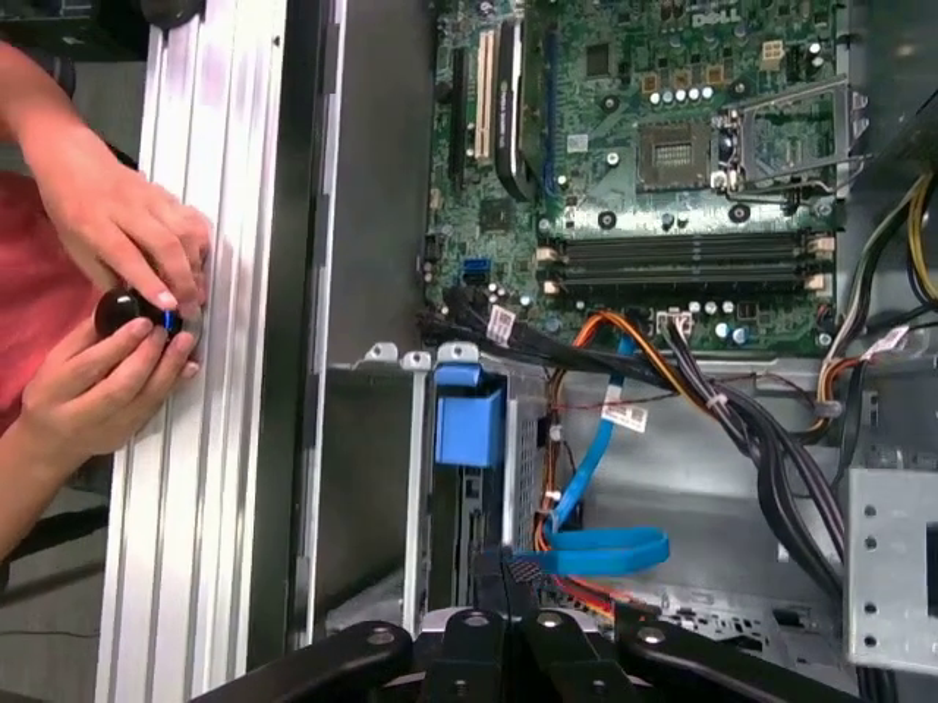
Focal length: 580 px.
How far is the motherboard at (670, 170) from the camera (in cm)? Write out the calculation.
Real span: about 25.0 cm
Endpoints: (432, 156), (837, 181)
Apparent span = sqrt((837 - 432)^2 + (181 - 156)^2) = 406 px
Distance = focal length * real span / apparent span = 580 * 25.0 / 406 = 35.7 cm
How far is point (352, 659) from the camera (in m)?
0.104
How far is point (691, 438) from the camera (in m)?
0.359
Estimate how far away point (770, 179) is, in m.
0.331
